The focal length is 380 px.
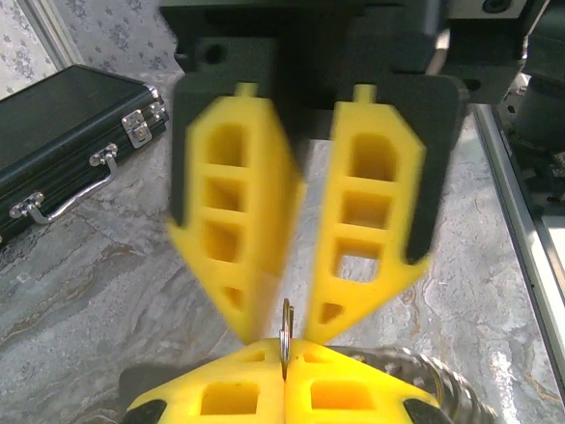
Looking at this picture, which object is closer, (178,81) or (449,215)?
(178,81)

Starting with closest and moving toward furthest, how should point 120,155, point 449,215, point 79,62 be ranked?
point 449,215 < point 120,155 < point 79,62

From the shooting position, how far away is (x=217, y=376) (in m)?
0.07

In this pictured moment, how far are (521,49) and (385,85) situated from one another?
0.05 metres

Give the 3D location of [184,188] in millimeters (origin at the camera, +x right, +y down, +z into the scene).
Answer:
(-25, -6, 96)

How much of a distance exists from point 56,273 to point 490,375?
0.37m

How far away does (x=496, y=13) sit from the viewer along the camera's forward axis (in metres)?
0.09

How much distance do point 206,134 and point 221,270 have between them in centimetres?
3.4

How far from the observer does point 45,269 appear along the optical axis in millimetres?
359

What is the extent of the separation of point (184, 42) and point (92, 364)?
0.27 meters

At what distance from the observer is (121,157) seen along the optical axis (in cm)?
45.0

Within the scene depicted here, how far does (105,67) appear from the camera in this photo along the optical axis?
77.2cm

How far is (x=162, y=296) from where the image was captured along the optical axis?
0.32 metres

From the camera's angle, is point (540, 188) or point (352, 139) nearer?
point (352, 139)

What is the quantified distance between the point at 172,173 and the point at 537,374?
262 mm

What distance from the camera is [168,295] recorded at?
320mm

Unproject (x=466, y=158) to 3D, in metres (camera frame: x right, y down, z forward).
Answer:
(0.188, -0.054, 0.390)

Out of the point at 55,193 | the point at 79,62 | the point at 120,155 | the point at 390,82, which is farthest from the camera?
the point at 79,62

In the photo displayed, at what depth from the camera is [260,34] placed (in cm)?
9.8

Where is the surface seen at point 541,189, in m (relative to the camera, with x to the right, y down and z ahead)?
(0.232, -0.020, 0.340)

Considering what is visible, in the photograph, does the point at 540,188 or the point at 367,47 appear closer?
the point at 367,47

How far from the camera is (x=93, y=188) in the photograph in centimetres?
43.0

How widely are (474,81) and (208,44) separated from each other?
2.94 inches
